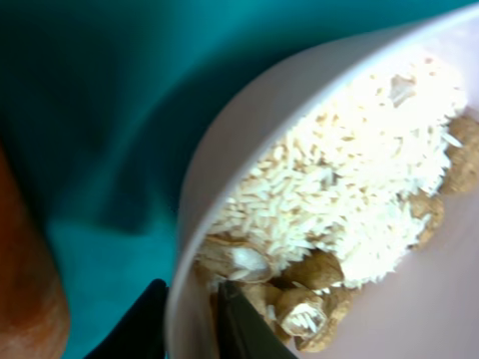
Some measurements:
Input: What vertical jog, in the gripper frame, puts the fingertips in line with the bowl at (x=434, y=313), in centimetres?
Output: down: 2.0 cm
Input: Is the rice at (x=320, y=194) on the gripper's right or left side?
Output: right
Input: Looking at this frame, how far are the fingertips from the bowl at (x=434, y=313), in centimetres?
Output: around 8.9 cm
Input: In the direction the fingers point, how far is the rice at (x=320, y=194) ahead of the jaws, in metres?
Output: around 0.018 m
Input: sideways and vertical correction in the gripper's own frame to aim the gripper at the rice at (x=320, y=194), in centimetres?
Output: right: 4.0 cm, up: 2.4 cm
